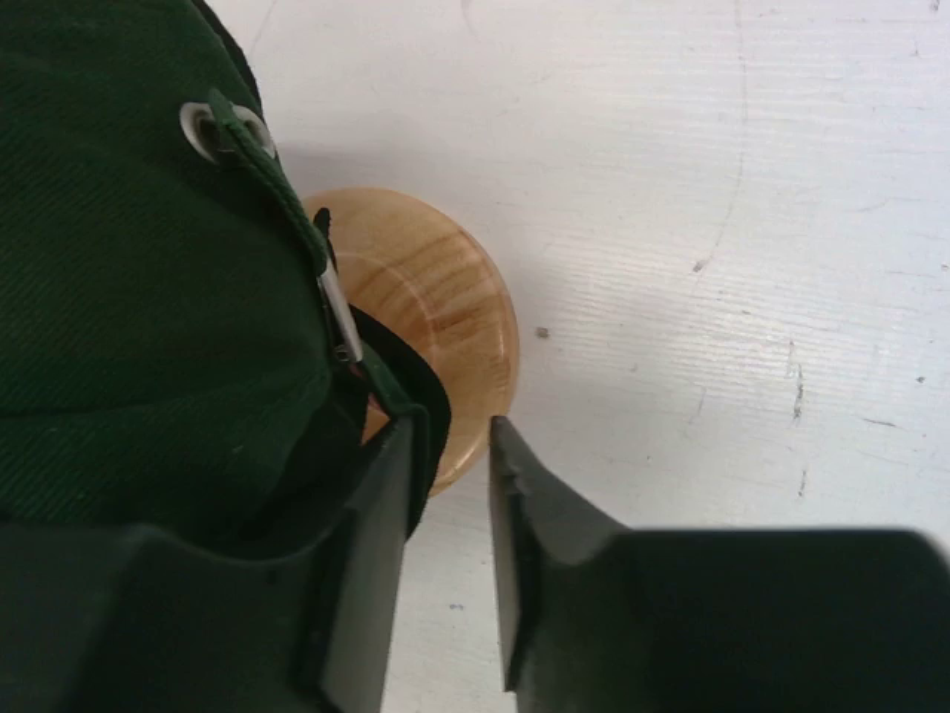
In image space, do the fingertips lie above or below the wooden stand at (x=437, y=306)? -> below
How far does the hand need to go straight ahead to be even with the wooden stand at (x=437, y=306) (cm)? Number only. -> 10.3
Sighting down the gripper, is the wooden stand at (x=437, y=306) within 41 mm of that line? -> no
